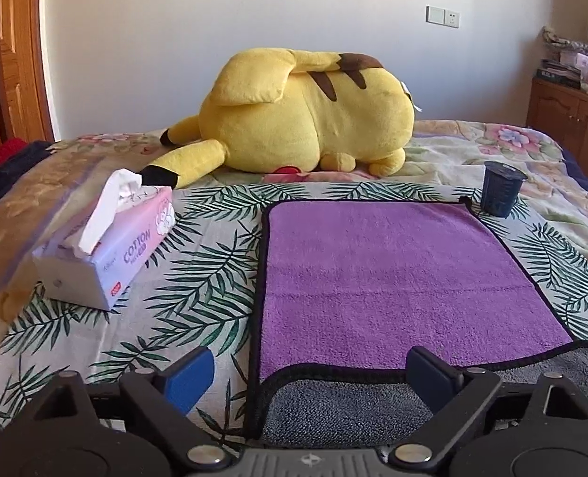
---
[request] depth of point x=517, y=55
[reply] 137.1 centimetres
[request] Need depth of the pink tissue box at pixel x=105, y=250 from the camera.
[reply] 27.0 centimetres
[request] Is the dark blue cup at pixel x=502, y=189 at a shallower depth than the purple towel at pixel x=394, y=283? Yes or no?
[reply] no
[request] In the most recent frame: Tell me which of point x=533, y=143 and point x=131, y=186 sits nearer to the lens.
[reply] point x=131, y=186
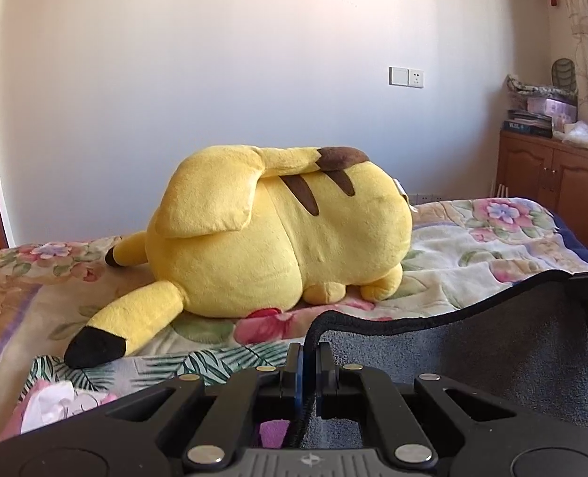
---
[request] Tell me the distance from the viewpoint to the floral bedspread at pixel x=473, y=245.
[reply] 68.0 centimetres
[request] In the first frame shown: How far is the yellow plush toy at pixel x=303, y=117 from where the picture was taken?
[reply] 56.6 centimetres
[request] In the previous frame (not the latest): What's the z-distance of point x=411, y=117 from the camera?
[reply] 59.5 centimetres
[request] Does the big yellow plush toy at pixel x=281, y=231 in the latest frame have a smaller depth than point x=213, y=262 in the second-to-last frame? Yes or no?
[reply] no
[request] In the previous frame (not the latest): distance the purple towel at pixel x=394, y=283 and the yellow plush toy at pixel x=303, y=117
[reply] 36.0 centimetres
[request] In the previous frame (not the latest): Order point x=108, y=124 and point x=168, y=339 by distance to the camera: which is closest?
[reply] point x=168, y=339
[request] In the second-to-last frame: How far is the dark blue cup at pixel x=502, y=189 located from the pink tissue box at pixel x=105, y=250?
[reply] 48.5 centimetres
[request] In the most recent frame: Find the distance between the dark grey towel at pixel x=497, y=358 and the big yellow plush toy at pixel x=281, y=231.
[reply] 31.7 centimetres
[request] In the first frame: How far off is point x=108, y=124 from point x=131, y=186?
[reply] 152.2 centimetres
